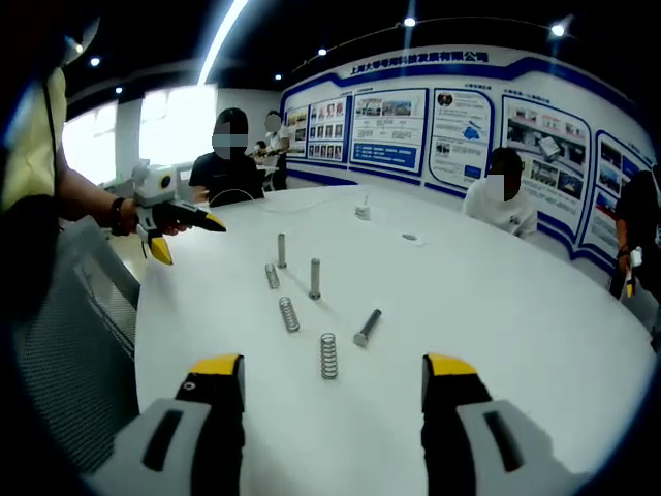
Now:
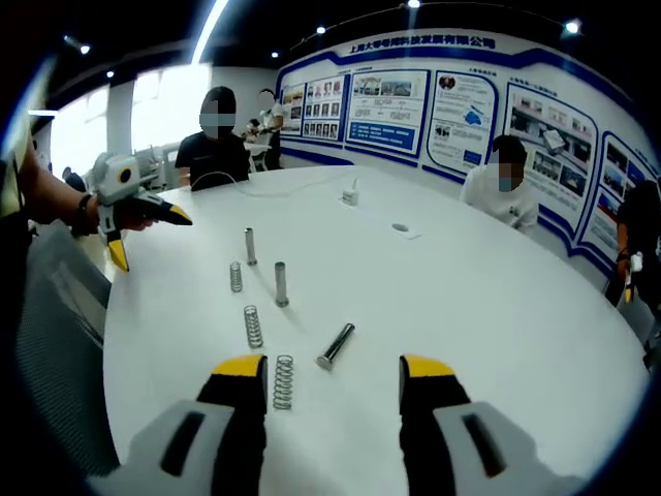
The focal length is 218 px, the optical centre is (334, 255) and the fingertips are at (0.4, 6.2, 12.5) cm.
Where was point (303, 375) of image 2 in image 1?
[341, 350]
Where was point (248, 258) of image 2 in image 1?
[279, 262]
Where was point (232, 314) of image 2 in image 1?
[271, 306]
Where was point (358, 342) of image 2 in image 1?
[385, 326]
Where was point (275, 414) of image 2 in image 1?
[320, 385]
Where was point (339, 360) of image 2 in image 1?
[371, 338]
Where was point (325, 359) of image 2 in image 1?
[362, 335]
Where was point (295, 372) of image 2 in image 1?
[337, 347]
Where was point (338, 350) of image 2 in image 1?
[370, 330]
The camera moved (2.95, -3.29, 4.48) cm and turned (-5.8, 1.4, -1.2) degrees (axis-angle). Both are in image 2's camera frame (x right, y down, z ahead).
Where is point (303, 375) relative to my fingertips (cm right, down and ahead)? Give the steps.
In image 1: (341, 350)
Lens distortion: too large to triangulate
Depth by eye ~ 18.2 cm
Right of the camera ~ -3.0 cm
Down from the camera ~ 11.3 cm
Offset = (right, down, depth) - fingertips = (-3.0, 11.3, 18.2) - (0.4, 6.2, 12.5) = (-3.4, 5.1, 5.7) cm
Would closing now pinch that exact spot? no
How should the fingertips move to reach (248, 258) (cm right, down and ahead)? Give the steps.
In image 1: (279, 262)
Lens distortion: too large to triangulate
Depth by eye ~ 33.1 cm
Right of the camera ~ -13.8 cm
Down from the camera ~ 0.5 cm
Offset = (right, down, depth) - fingertips = (-13.8, 0.5, 33.1) - (0.4, 6.2, 12.5) = (-14.2, -5.7, 20.6) cm
Would closing now pinch that exact spot? no
